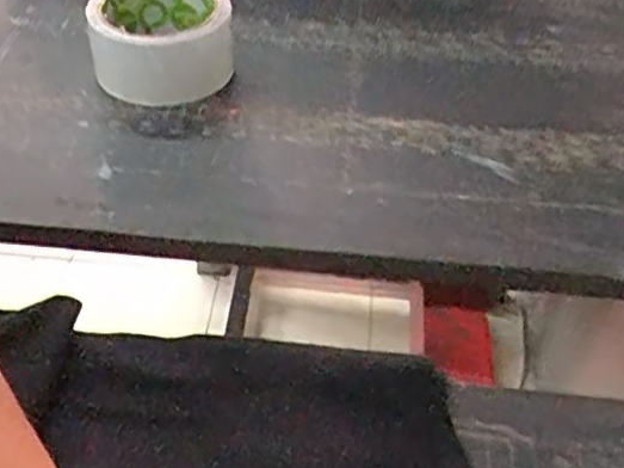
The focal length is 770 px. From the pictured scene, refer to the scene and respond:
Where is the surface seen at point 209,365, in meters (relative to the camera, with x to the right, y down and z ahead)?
(-0.048, 0.062, 0.359)

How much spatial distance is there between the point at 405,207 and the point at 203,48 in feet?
0.66

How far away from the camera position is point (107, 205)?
439mm

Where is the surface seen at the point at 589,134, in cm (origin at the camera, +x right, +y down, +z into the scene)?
(17.2, -6.2, 48.0)

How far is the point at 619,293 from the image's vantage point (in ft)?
1.41

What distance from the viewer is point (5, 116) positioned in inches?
20.00

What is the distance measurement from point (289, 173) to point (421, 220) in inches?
3.49

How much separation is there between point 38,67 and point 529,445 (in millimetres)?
424

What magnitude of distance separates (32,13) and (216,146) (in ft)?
0.76

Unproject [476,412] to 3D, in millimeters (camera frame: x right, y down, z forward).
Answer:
(75, 82, 352)

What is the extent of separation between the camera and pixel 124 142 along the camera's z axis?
19.10 inches

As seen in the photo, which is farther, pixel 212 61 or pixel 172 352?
pixel 212 61

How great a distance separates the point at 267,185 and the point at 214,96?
0.10 meters

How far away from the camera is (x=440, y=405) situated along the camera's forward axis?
0.35 meters

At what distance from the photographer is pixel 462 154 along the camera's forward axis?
0.50 meters

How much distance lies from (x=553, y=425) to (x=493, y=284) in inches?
3.89

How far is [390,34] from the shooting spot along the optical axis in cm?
60.4

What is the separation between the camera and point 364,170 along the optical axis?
47.7 centimetres

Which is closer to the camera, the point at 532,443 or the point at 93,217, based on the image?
the point at 532,443

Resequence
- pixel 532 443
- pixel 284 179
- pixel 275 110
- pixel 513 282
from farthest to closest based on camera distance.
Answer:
pixel 275 110 > pixel 284 179 > pixel 513 282 > pixel 532 443

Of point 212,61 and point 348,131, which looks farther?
point 212,61

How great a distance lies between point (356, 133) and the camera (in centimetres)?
50.1

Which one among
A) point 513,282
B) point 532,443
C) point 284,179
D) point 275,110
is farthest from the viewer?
point 275,110
